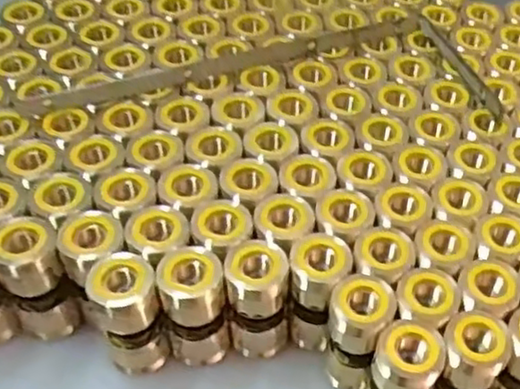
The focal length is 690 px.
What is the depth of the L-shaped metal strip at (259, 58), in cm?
56.6
